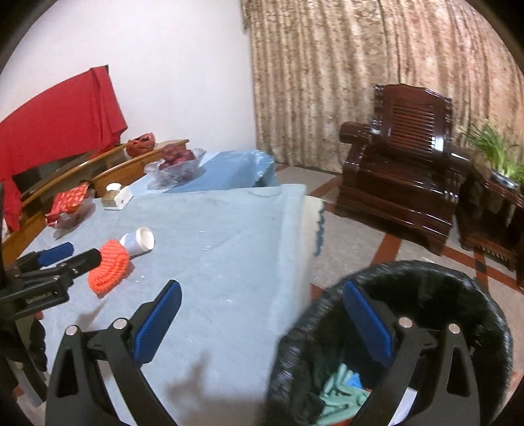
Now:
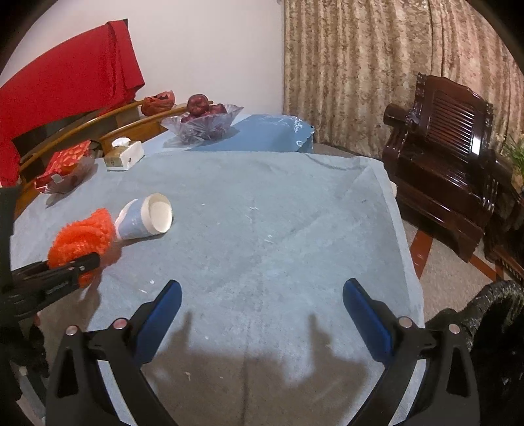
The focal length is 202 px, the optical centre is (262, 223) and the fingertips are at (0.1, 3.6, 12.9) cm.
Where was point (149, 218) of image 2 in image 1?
[142, 241]
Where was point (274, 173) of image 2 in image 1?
[220, 206]
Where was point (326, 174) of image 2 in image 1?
[255, 202]
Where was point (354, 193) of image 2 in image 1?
[268, 213]
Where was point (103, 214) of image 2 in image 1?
[116, 243]
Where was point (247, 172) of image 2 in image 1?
[203, 207]
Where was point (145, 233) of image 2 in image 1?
[140, 251]
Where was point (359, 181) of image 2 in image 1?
[274, 203]
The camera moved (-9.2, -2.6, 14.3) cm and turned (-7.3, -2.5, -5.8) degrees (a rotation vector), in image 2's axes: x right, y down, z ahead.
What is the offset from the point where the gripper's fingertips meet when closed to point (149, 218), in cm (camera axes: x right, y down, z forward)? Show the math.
Match in image 1: (142, 241)
Lens distortion: too large to triangulate
Estimated depth ≈ 20.9 cm
Right of the camera ≈ -13.1 cm
Down from the camera ≈ -0.5 cm
From the fingertips = (right, down, depth) − fingertips = (-13.1, -0.5, 20.9) − (0.1, 3.6, 12.9) = (-13.2, -4.1, 8.0) cm
Would the fingertips close on that exact spot? no
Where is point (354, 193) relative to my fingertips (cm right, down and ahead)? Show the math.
Match in image 1: (268, 213)
Lens distortion: too large to triangulate
Estimated depth ≈ 26.2 cm
Right of the camera ≈ 13.1 cm
Down from the camera ≈ -4.2 cm
From the fingertips = (right, down, depth) − fingertips = (13.1, -4.2, 26.2) − (0.1, 3.6, 12.9) = (13.0, -7.8, 13.3) cm
Would the fingertips close on that exact spot? no
